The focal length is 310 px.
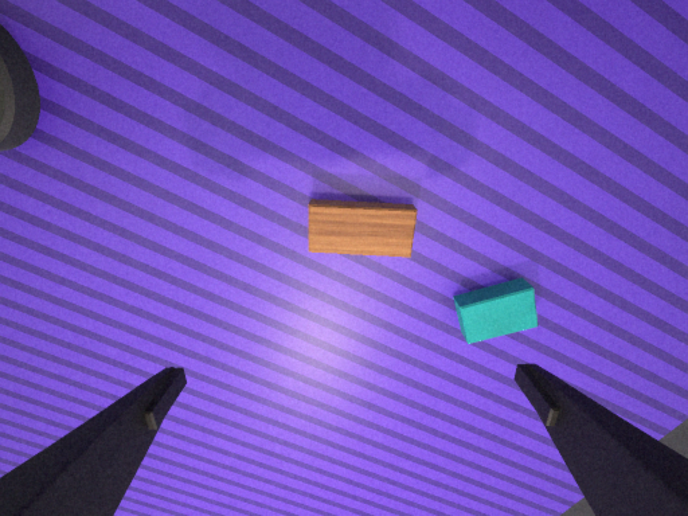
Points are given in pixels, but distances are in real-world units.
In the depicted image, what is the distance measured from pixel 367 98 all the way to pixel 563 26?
12.2cm

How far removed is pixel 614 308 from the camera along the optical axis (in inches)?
10.21

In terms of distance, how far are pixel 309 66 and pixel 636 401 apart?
0.408 metres

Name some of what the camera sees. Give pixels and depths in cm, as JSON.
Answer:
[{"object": "block", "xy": [360, 227], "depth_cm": 21.6}]

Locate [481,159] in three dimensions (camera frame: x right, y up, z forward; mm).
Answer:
(95, 68, 216)

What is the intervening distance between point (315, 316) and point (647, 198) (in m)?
0.263

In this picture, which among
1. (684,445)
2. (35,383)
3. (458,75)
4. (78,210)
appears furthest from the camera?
(684,445)

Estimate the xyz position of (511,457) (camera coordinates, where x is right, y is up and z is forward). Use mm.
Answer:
(177, -211, 330)

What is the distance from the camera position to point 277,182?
224 mm

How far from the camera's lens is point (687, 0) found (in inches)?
7.12

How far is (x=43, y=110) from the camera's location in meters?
0.209

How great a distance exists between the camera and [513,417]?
1.010 ft

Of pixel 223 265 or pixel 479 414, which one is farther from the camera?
pixel 479 414

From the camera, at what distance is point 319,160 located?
0.218 metres

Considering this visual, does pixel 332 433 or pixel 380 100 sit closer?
pixel 380 100

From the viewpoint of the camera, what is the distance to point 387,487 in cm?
35.2

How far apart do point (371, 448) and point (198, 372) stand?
0.633 feet

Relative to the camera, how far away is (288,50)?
0.193 metres
